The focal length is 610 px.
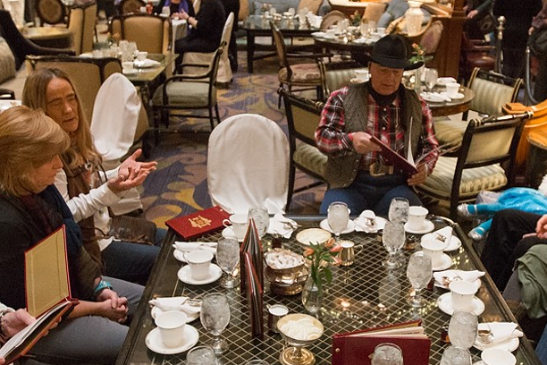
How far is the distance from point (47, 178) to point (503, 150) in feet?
9.43

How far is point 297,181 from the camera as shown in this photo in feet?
18.5

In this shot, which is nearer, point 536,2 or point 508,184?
point 508,184

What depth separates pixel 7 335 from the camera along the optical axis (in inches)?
87.8

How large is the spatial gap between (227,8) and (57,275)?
726 centimetres

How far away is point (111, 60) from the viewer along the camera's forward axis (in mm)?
5082

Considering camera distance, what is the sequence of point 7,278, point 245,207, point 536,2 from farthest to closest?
1. point 536,2
2. point 245,207
3. point 7,278

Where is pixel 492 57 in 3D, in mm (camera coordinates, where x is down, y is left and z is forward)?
(-1784, -3162, 8336)

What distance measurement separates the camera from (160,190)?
203 inches

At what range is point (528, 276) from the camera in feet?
9.09

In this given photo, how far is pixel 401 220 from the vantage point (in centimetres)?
241

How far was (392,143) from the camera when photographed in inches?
143

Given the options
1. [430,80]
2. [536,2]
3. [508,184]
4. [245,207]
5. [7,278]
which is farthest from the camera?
[536,2]

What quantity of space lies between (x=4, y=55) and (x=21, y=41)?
878mm

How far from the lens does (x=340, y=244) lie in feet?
8.10

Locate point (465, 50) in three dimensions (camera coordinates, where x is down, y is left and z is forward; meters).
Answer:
(-1.80, -2.64, 8.00)

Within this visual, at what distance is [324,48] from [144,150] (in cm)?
296

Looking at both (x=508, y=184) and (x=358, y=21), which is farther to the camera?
(x=358, y=21)

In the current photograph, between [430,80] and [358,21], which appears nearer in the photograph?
[430,80]

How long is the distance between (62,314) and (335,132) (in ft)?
6.67

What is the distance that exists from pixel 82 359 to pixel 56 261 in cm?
38

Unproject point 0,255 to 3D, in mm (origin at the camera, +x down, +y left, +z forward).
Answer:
(258, 957, 2330)

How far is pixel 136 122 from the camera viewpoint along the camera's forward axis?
4488 millimetres
